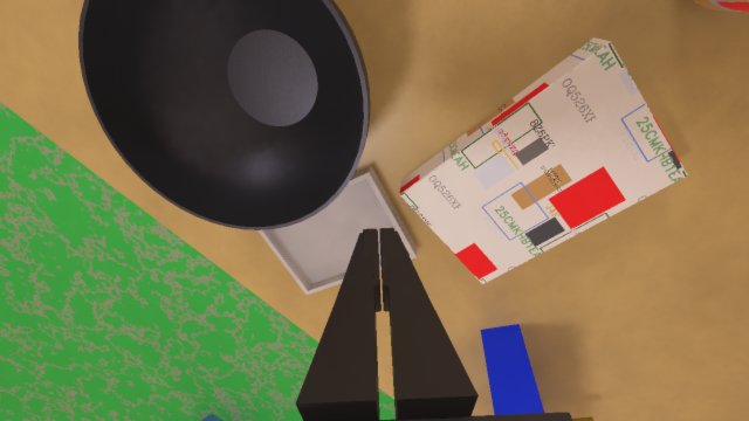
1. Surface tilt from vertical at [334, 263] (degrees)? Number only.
90
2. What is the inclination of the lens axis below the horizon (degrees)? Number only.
60
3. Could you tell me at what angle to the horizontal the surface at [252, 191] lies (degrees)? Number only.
64
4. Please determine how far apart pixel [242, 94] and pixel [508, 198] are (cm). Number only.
20.2
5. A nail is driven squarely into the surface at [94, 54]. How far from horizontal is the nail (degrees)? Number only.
2
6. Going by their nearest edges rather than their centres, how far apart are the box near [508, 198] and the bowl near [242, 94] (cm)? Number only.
4.9
